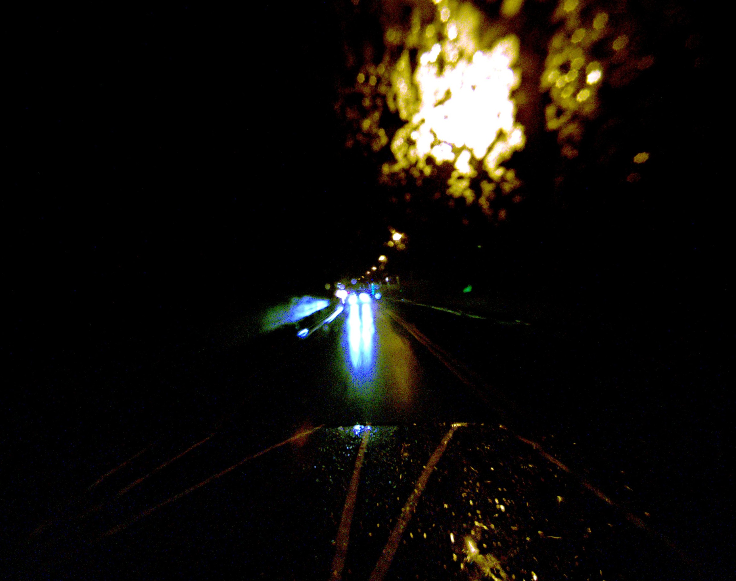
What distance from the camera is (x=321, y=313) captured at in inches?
707

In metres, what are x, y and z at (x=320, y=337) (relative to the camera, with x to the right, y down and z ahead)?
(-1.83, 1.65, 9.59)

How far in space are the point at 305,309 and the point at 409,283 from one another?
23.8 meters

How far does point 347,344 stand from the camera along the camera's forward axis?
26.9 feet

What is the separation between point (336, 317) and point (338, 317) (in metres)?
0.22

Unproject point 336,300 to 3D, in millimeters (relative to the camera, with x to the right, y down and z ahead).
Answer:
(-4435, 973, 35169)

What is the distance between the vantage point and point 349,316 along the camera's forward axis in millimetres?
17211

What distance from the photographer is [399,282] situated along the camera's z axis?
44.6 metres

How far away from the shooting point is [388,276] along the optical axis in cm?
5232

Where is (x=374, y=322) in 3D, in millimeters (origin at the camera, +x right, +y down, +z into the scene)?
(289, 1514, 13574)

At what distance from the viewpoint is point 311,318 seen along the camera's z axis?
14787mm

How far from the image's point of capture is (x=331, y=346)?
793cm

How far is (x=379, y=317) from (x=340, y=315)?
3.10 meters

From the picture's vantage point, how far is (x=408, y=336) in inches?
371

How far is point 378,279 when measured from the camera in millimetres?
67604
